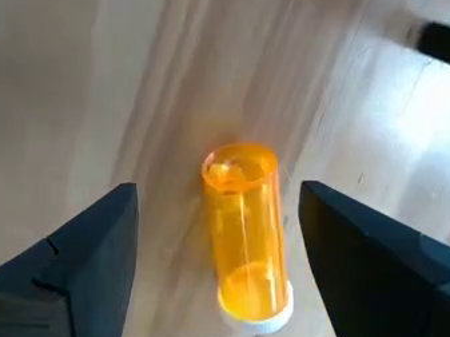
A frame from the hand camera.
For the fingers to point right at the white cap seen at <258, 326>, the wrist-cam view says move down.
Measured along the approach axis, the fingertips are short of the orange medicine bottle seen at <239, 166> by 2.8 cm.
The side offset from the fingertips to the white cap seen at <258, 326> works out to 1.5 cm to the right.
